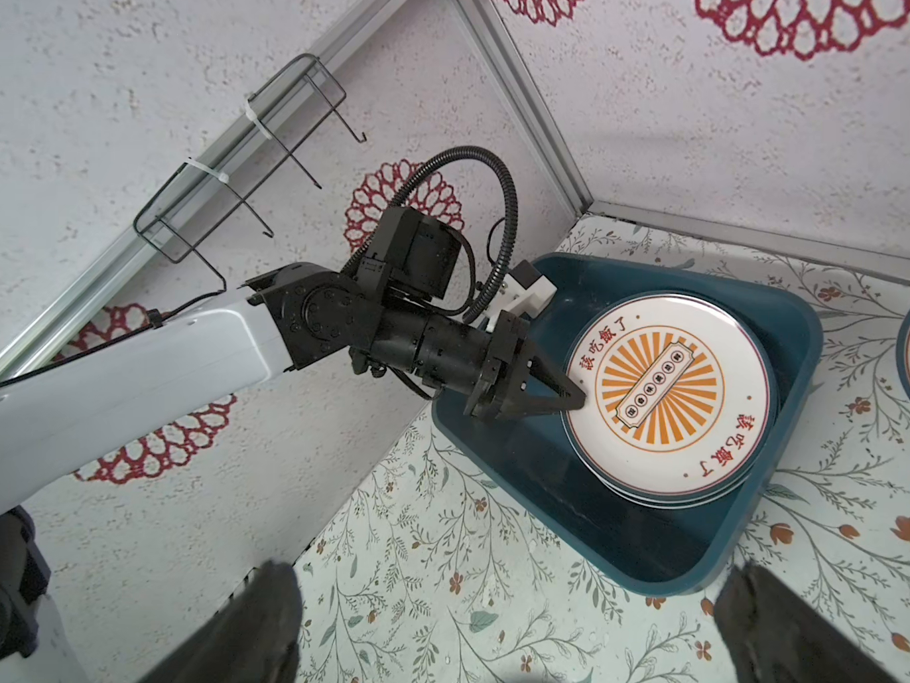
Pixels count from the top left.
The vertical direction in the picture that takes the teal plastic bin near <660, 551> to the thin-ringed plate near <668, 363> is up.
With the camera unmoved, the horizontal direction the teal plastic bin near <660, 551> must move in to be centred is left.
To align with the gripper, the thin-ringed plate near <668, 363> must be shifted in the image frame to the left.
